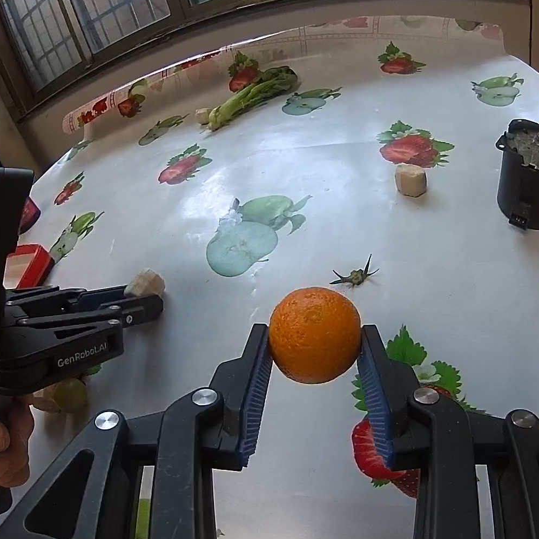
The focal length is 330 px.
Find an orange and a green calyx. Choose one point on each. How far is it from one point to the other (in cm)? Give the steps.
Orange: pixel (315, 335), depth: about 10.2 cm
Green calyx: pixel (354, 275), depth: about 21.6 cm
Gap in the image plane: about 2.8 cm
Depth gap = 21.6 - 10.2 = 11.4 cm
Distance = sqrt(gap in the image plane^2 + depth gap^2) = sqrt(2.8^2 + 11.4^2) = 11.7 cm
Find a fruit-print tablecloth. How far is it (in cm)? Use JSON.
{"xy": [411, 265], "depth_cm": 21.4}
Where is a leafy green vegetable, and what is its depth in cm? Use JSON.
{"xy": [252, 94], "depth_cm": 44.9}
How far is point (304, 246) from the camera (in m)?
0.25
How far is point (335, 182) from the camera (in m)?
0.29
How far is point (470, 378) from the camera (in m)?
0.15
